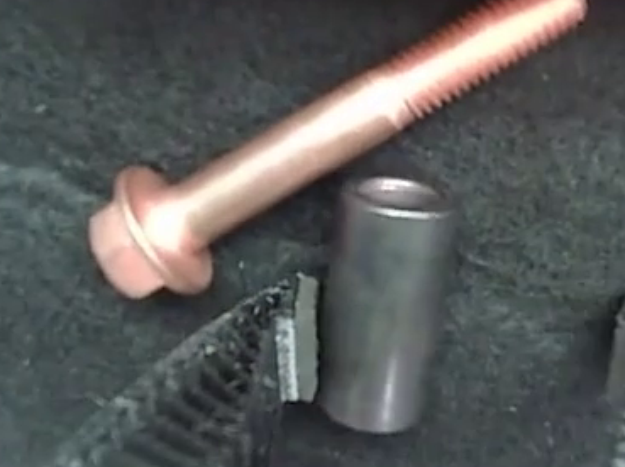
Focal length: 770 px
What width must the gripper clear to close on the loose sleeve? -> around 2.1 centimetres
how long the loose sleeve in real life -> around 4.3 centimetres
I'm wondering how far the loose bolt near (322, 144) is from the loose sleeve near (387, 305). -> around 2.9 centimetres
